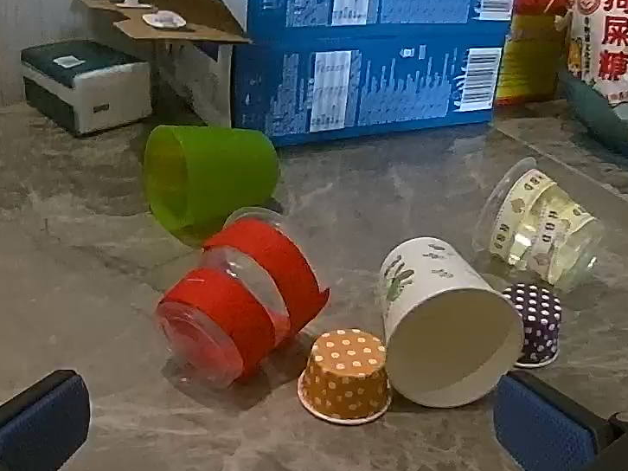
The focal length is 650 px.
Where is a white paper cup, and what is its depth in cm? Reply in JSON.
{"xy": [455, 335], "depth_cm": 30.7}
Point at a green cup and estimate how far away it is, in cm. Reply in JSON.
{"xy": [205, 175], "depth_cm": 44.0}
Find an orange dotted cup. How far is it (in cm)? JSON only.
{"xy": [344, 386], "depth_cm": 30.9}
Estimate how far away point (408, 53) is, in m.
0.609
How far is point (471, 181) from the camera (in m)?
0.566
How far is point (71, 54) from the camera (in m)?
0.632
